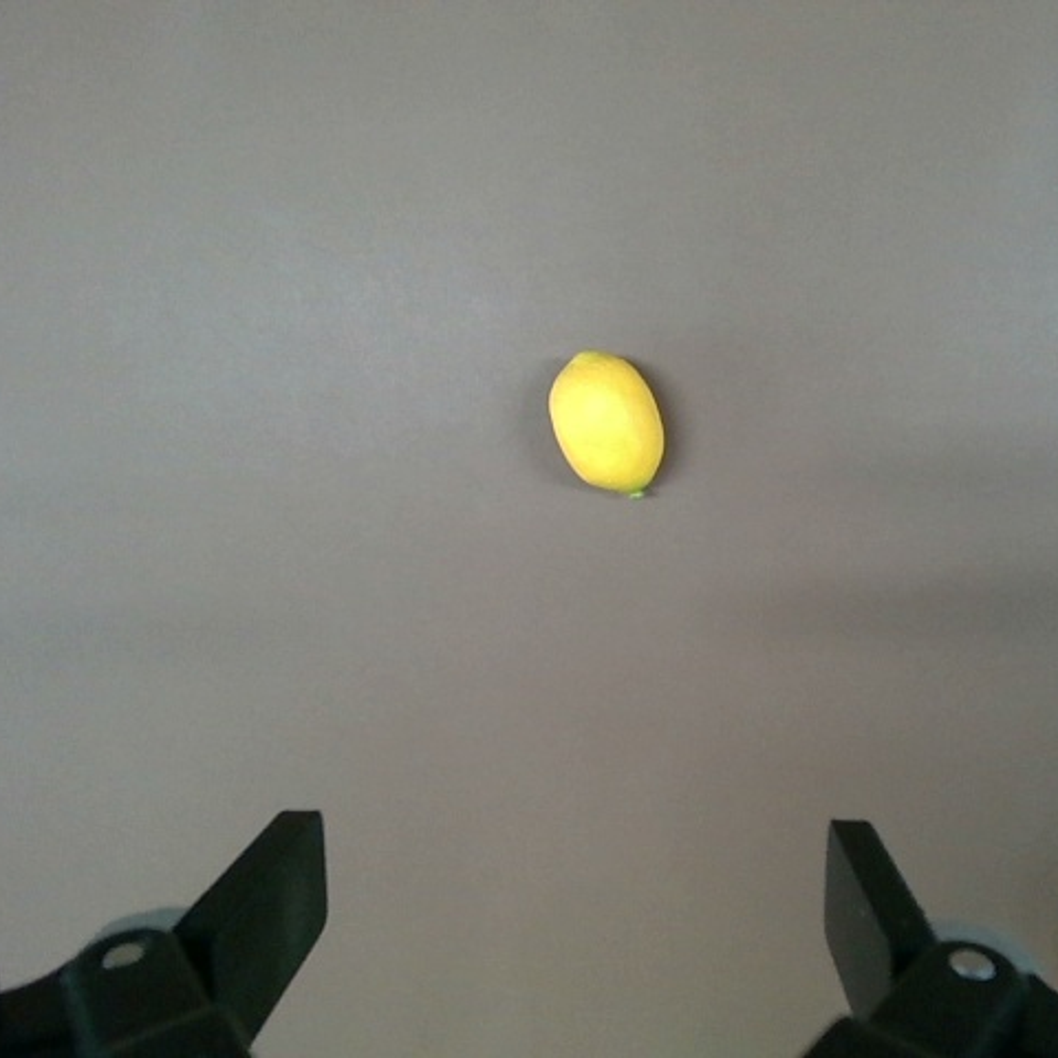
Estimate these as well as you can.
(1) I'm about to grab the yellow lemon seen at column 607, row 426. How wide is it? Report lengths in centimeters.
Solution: 6.3 cm
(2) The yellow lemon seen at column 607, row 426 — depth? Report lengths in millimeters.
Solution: 490 mm
